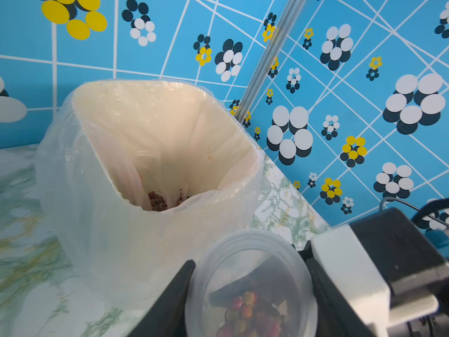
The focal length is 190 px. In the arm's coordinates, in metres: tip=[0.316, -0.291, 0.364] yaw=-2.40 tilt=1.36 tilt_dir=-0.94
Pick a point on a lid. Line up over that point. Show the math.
Lid: at (250, 298)
Going straight down, the gripper lands at: (247, 270)
Offset right in the picture ~ 0.000 m
Offset up in the picture ~ -0.011 m
Picture right, in the arm's axes = (cos(yaw), sin(yaw)) = (cos(-2.40), sin(-2.40)) = (-0.737, -0.675)
Picture up, in the arm's axes = (-sin(yaw), cos(yaw)) = (0.675, -0.737)
Move = offset right * picture right + offset up * picture up = 0.000 * (-0.737, -0.675) + (-0.011) * (0.675, -0.737) = (-0.007, 0.008) m
Target = tip + move = (0.316, -0.291) + (-0.007, 0.008) = (0.309, -0.283) m
Distance to move = sqrt((-0.007)**2 + 0.008**2) = 0.011 m
Lined up to begin with (within 0.02 m)? 0.011 < 0.02, so yes
